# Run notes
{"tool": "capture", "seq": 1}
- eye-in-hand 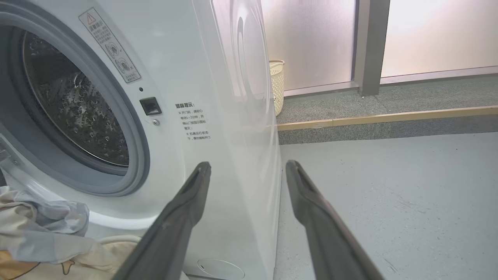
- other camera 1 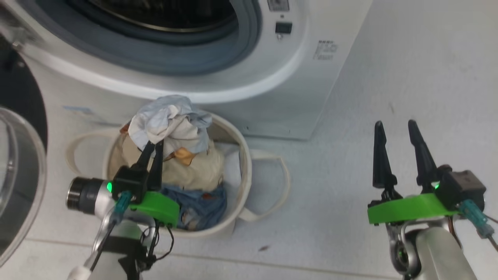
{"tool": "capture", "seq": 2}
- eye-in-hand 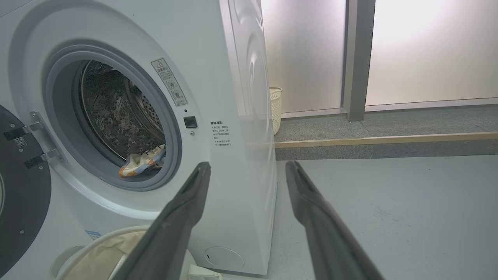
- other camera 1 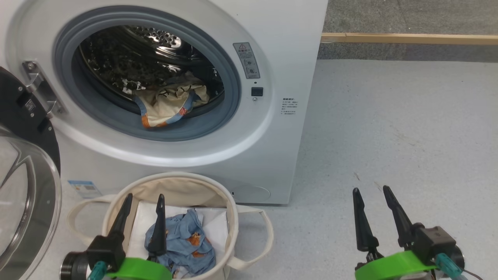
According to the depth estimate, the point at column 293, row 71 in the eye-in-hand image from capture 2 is 126.8 cm from the camera.
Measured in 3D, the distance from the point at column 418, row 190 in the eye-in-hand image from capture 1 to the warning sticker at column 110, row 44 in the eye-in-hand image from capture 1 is 86.0 cm.
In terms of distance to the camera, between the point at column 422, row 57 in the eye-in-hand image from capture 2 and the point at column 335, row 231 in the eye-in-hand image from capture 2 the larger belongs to the point at column 422, row 57 in the eye-in-hand image from capture 2.
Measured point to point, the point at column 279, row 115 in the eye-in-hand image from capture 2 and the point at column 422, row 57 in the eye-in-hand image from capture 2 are 88.3 cm apart.
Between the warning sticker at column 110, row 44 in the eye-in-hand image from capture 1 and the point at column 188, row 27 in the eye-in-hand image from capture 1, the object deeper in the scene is the warning sticker at column 110, row 44 in the eye-in-hand image from capture 1.
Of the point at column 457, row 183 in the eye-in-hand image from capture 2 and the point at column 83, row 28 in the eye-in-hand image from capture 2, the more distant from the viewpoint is the point at column 457, row 183 in the eye-in-hand image from capture 2.
